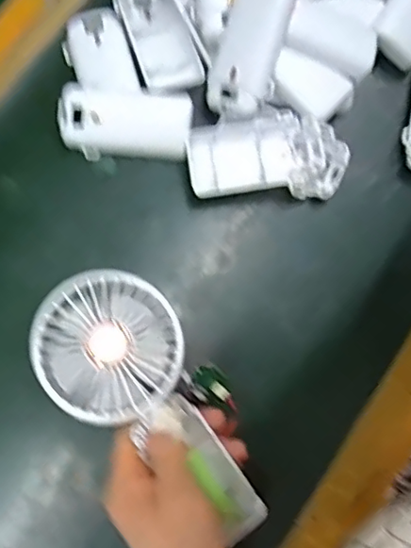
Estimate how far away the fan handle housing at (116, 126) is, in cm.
41.7
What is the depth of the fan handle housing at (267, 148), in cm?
41.8
